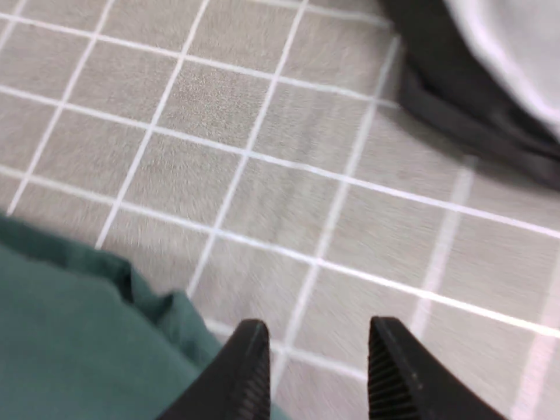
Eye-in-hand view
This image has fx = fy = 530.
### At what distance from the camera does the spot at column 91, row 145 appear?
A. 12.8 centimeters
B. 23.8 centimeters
B

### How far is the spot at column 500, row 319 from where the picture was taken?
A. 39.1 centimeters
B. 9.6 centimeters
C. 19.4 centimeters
C

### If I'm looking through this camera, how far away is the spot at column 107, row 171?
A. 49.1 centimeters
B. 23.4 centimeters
B

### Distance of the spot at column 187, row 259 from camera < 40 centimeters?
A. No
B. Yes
B

